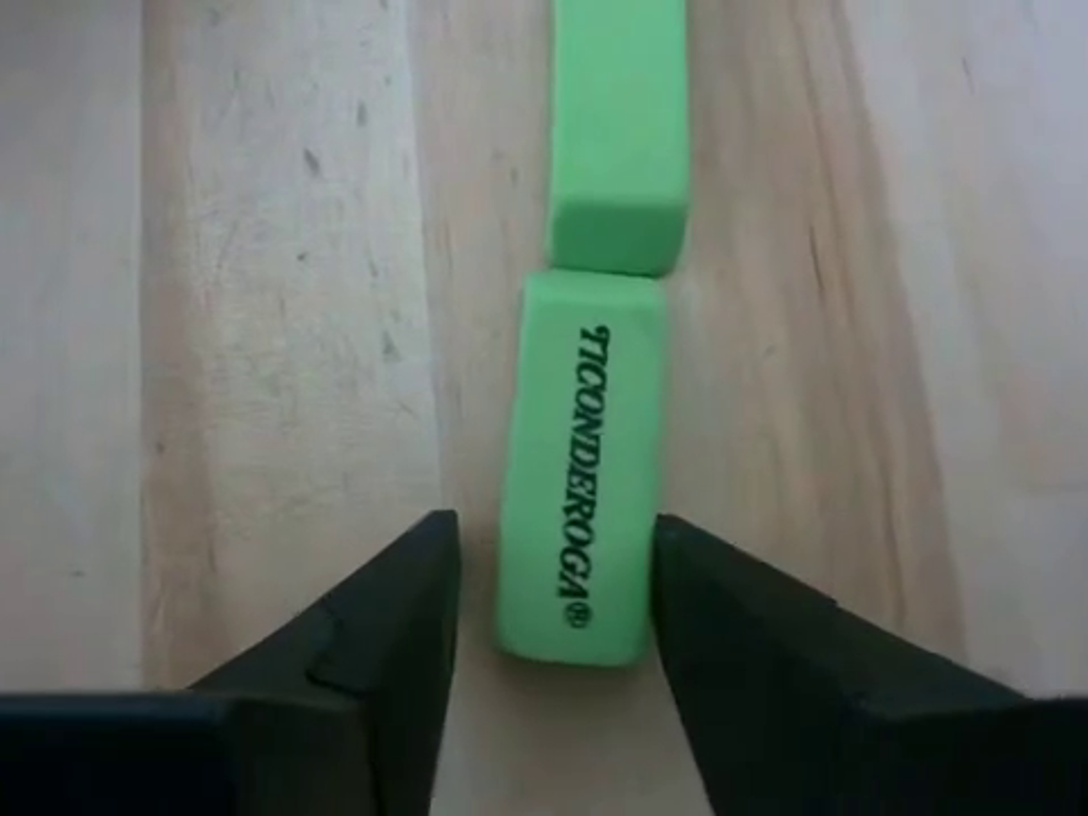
Taking its longest dimension, the green Ticonderoga eraser near (579,502) measures about 6 centimeters.
The green Ticonderoga eraser near (579,502) lies at roughly 10 centimeters from the camera.
The green Ticonderoga eraser near (579,502) measures 2 centimeters across.
